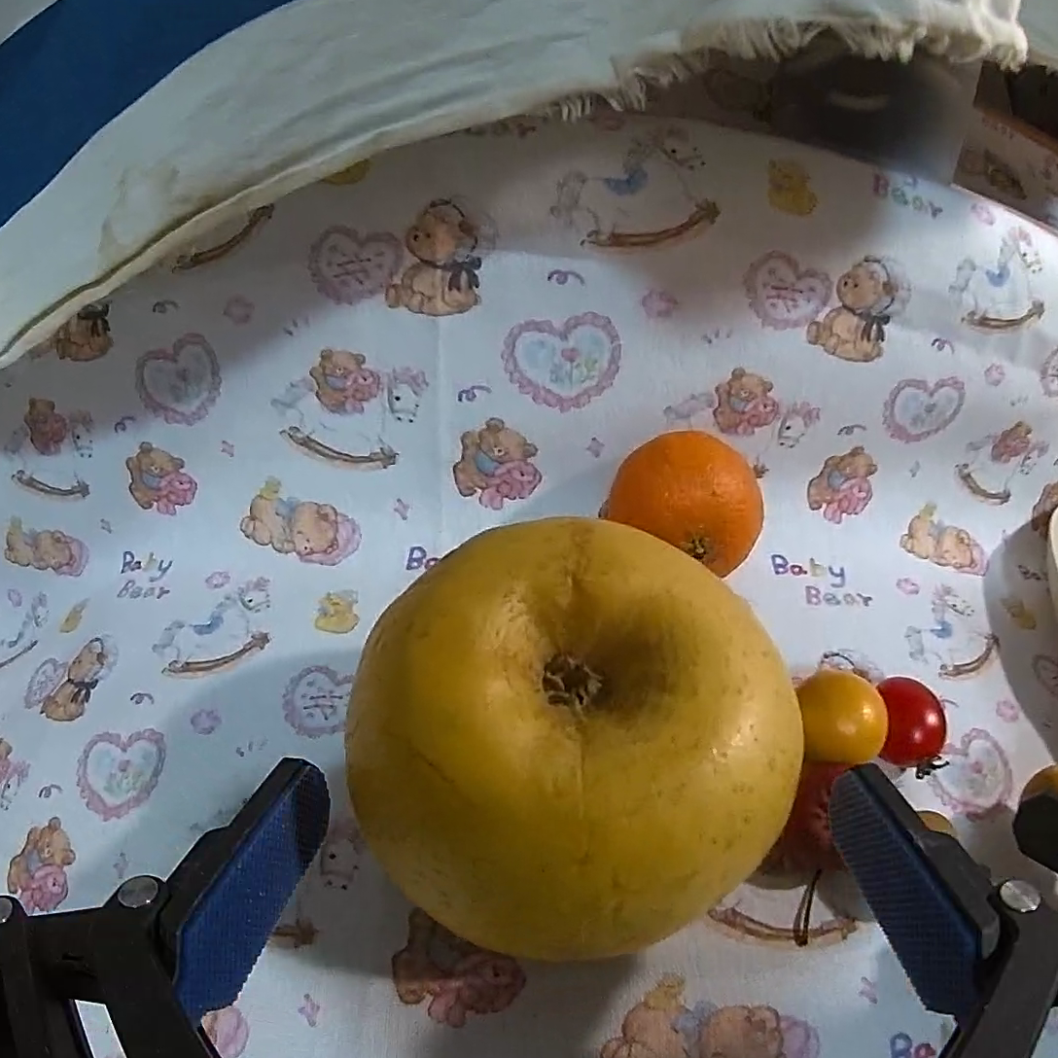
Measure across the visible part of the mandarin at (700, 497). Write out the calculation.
True span ≈ 4.9 cm
Edges: (625, 459), (761, 528)
Apparent span = √((761 − 625)² + (528 − 459)²) = 153 px
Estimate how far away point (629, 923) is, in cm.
8.0
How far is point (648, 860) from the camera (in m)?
0.08
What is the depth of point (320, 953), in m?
0.11
